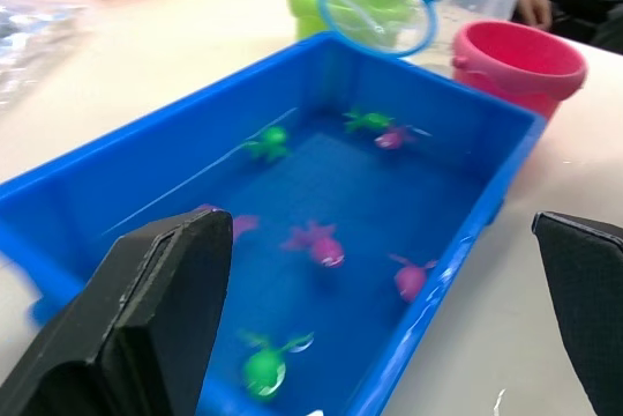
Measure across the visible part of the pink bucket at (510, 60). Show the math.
Actual size ≈ 10.7 cm
Edge pixels: (456, 37), (577, 88)
Size in the image = √((577 − 456)² + (88 − 37)²) = 131 px
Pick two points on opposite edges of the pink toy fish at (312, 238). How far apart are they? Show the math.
Actual size ≈ 3.7 cm
Edge pixels: (292, 230), (343, 251)
Size in the image = √((343 − 292)² + (251 − 230)²) = 55 px
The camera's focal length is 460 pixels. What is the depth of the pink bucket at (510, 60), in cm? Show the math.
Depth = focal length × actual size / size in the image = 460 × 10.7 / 131 = 37.6 cm
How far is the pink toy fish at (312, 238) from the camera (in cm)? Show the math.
Depth = focal length × actual size / size in the image = 460 × 3.7 / 55 = 30.9 cm
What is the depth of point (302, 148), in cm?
36.5
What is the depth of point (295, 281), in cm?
26.3
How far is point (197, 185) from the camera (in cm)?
29.0
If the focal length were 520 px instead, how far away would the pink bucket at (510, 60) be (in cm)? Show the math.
Depth = focal length × actual size / size in the image = 520 × 10.7 / 131 = 42.5 cm
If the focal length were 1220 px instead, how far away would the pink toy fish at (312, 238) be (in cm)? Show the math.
Depth = focal length × actual size / size in the image = 1220 × 3.7 / 55 = 82.1 cm
